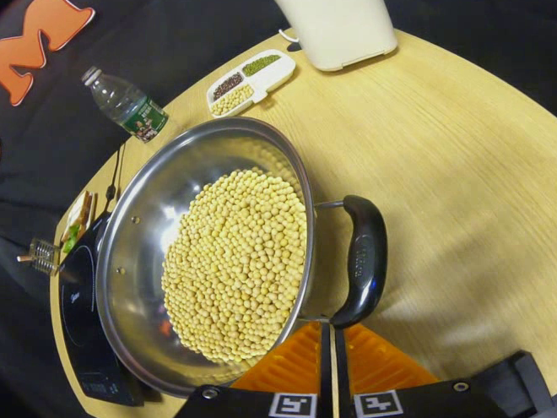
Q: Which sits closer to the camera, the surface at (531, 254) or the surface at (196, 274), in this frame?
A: surface at (531, 254)
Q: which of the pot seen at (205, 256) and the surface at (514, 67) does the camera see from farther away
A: surface at (514, 67)
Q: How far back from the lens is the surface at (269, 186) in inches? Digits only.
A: 9.8
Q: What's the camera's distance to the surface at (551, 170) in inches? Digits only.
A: 5.0
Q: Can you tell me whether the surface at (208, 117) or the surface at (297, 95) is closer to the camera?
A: surface at (297, 95)
